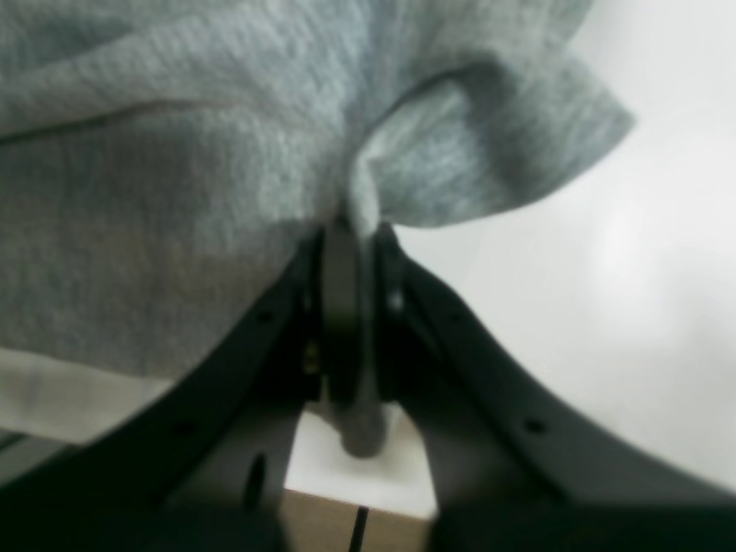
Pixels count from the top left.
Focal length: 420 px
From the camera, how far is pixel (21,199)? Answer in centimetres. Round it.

around 12 cm

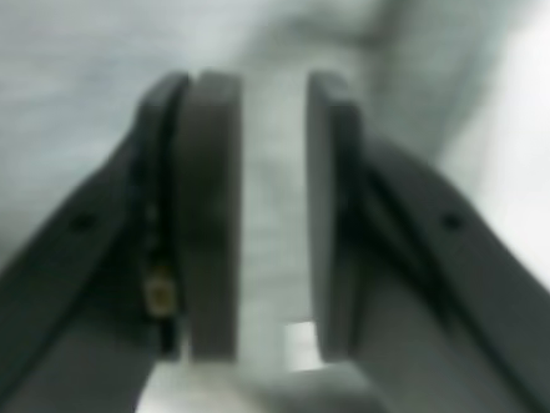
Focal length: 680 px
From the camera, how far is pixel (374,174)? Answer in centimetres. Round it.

around 9 cm

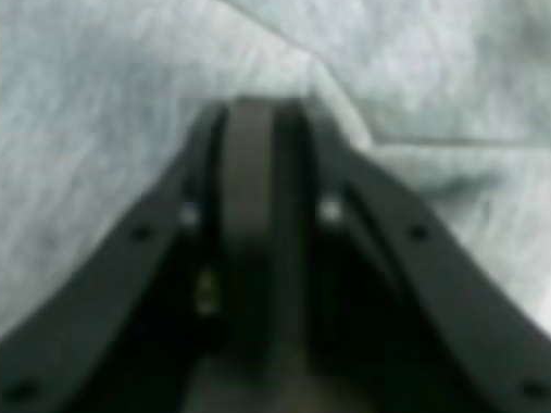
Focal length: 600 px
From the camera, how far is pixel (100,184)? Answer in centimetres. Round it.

around 13 cm

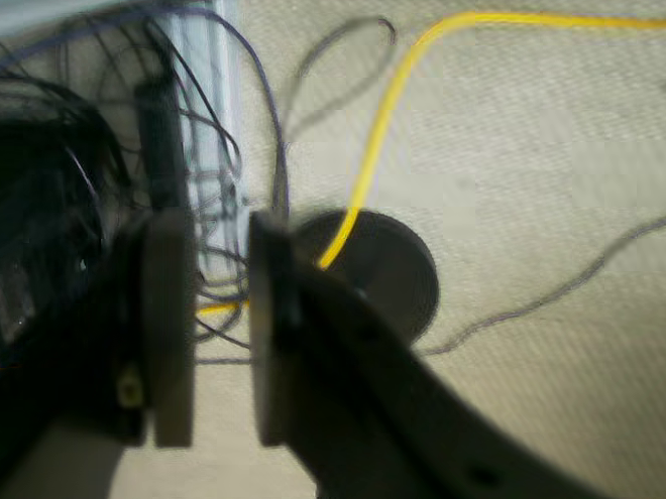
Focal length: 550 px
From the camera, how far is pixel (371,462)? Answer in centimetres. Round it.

around 7 cm

